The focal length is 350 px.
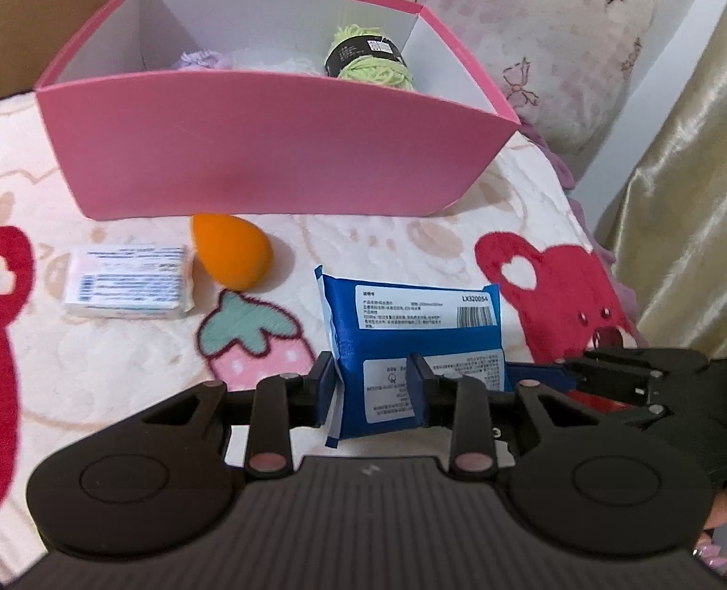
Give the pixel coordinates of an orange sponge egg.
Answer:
(231, 252)

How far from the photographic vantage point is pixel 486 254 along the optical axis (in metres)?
0.274

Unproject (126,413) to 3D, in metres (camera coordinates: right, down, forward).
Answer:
(-0.124, 0.064, 0.146)

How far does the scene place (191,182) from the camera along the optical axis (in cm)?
18.1

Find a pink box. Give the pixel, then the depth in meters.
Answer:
[271,153], 0.177 meters

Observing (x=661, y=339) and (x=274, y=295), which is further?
(x=661, y=339)

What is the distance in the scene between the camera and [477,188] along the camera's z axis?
0.304 metres

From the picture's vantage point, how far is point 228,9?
0.730 feet

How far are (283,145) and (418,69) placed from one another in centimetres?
20.6

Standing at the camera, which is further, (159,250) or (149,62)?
(149,62)

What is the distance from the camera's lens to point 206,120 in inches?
5.64

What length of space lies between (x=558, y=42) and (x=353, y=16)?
0.264m

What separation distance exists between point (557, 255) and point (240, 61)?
1.213ft

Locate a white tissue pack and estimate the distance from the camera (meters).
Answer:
(130, 287), 0.161 meters

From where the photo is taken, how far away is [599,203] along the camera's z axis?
0.699 metres

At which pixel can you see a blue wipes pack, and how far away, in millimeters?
[403,327], 161 millimeters

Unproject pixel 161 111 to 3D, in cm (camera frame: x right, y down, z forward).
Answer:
(-9.6, -8.5, 12.9)

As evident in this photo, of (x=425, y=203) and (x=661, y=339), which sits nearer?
(x=425, y=203)

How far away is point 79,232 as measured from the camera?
0.175 meters

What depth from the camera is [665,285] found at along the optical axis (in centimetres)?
50.1

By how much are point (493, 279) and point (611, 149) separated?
2.325 ft

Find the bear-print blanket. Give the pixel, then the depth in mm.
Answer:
(106,365), 153 mm
